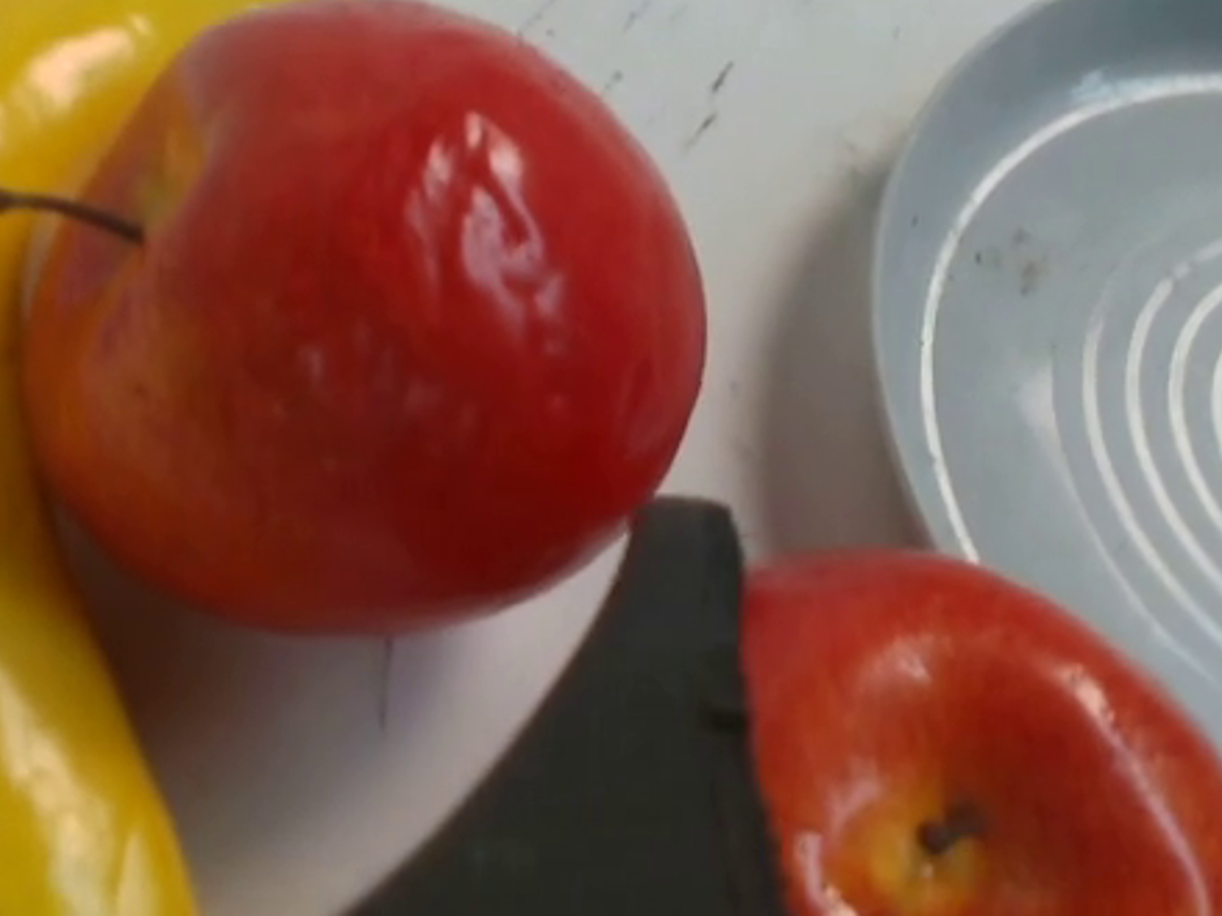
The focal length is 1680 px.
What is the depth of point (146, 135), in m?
0.197
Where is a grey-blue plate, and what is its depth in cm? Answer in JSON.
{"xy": [1198, 254], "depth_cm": 27.3}
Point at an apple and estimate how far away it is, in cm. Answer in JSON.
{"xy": [363, 346], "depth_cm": 16.9}
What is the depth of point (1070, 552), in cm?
24.2
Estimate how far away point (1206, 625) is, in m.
0.239
